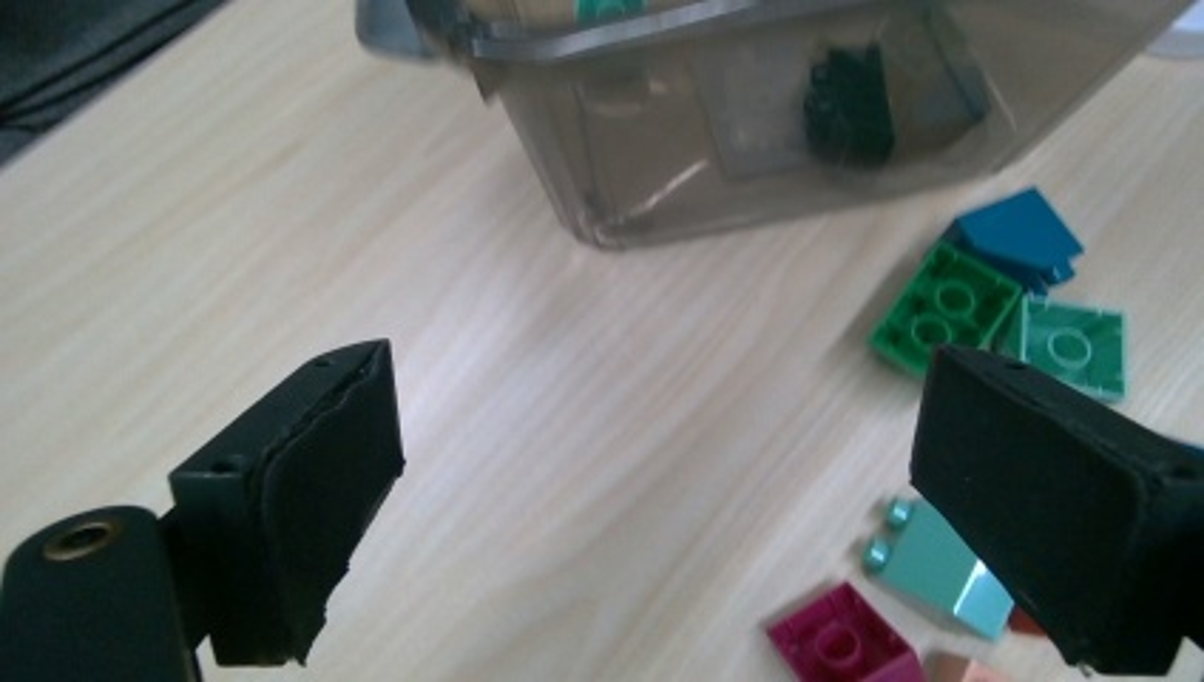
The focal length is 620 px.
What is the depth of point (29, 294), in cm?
28.5
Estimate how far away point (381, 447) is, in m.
0.088
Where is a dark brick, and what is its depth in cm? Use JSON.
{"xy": [850, 100], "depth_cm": 18.3}
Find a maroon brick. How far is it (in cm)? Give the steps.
Pixel: (847, 646)
Edges: (768, 632), (895, 632)
Apparent span = 895 - 768 = 127 px
Actual span ≈ 3.8 cm
Distance = focal length × actual span / apparent span = 620 × 3.8 / 127 = 18.6 cm
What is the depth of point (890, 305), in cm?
23.9
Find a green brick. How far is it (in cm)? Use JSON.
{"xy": [944, 305], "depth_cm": 22.4}
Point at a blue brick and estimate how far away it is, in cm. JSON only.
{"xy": [1018, 237], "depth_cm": 21.1}
